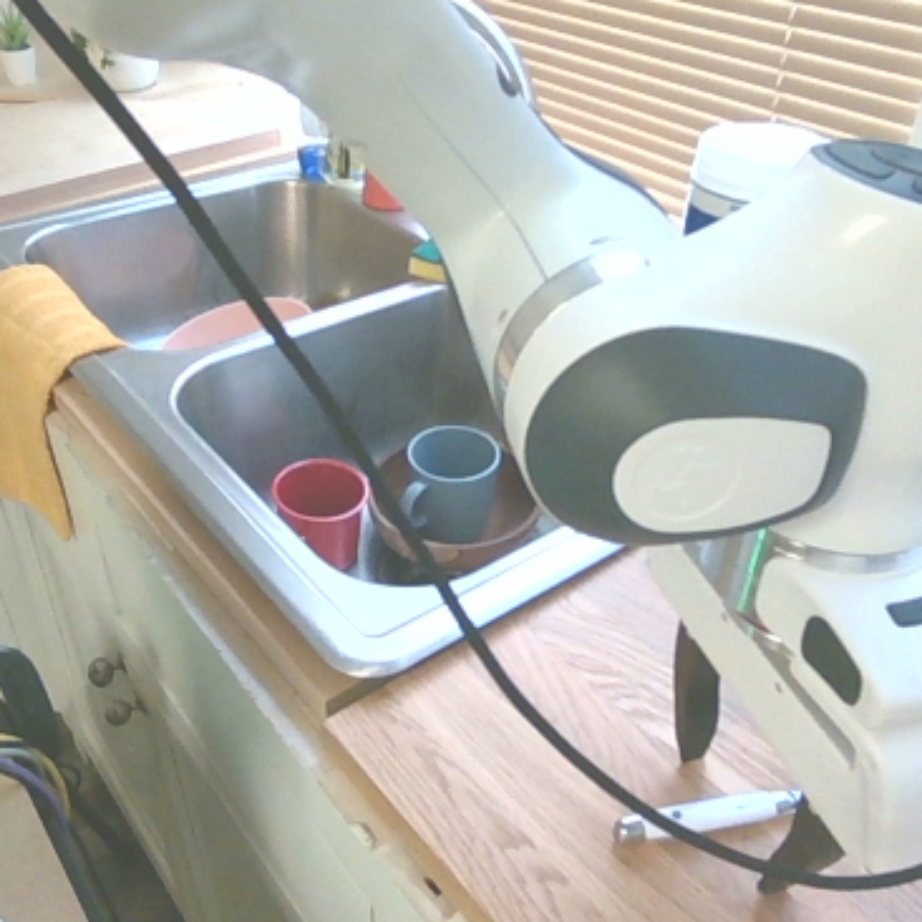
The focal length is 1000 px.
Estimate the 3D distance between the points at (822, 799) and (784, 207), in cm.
24.0
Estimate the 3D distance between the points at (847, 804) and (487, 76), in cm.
30.9
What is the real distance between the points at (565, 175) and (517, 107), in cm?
3.3
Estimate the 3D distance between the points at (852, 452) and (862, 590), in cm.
7.0
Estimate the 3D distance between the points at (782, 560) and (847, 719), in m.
0.062
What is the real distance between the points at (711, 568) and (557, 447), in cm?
13.3
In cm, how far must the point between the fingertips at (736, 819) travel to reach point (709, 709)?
5.7
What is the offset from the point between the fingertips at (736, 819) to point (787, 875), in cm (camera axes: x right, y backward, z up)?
0.2, 6.2, -0.3
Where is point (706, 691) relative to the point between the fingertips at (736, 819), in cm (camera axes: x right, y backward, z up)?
-1.6, 0.0, 6.7
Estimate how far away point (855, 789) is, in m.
0.381
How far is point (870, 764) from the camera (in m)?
0.358
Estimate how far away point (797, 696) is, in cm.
41.1
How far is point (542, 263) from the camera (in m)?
0.355
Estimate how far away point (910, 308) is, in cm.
30.6
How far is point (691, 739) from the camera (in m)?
0.536
